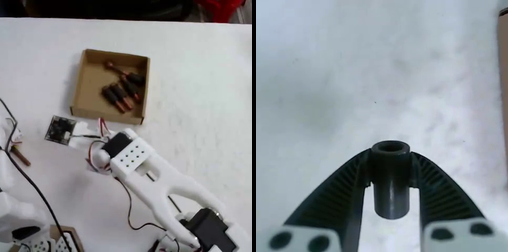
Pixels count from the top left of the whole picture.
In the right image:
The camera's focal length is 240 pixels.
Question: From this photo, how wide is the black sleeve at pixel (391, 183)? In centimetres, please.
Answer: The width across the black sleeve at pixel (391, 183) works out to 2.2 centimetres.

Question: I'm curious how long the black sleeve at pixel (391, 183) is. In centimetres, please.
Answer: The maximum extent of the black sleeve at pixel (391, 183) is roughly 4.2 centimetres.

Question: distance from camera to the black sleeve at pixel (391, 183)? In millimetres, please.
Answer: The black sleeve at pixel (391, 183) appears at a camera distance of 121 millimetres.

